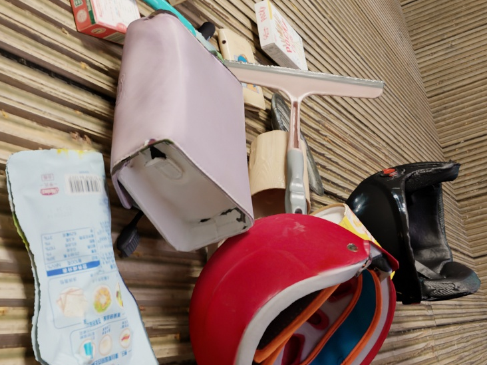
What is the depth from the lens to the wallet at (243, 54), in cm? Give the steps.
Edge pixels: (227, 28), (258, 111)
Actual size across the view ≈ 13.0 cm
Size in the image = √((258 − 227)² + (111 − 28)²) = 89 px
Focal length ≈ 610 px
Distance = focal length × actual size / size in the image = 610 × 13.0 / 89 = 89.1 cm
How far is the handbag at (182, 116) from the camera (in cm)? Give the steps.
Edge pixels: (162, 11), (183, 252)
Actual size across the view ≈ 23.1 cm
Size in the image = √((183 − 162)² + (252 − 11)²) = 242 px
Distance = focal length × actual size / size in the image = 610 × 23.1 / 242 = 58.2 cm
